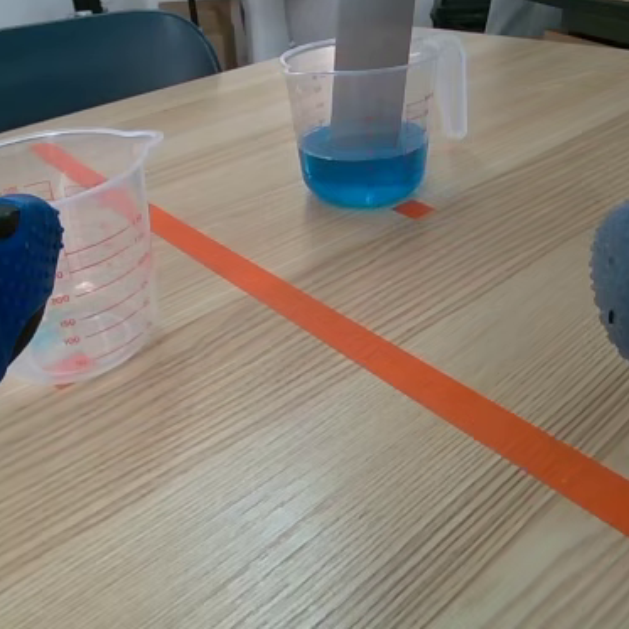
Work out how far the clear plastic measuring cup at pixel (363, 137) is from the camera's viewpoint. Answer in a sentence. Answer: Measured from the camera, the clear plastic measuring cup at pixel (363, 137) is 36.9 cm away.
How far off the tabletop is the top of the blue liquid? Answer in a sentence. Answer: Measured up from the tabletop, the highest point of the blue liquid is at 4.3 cm.
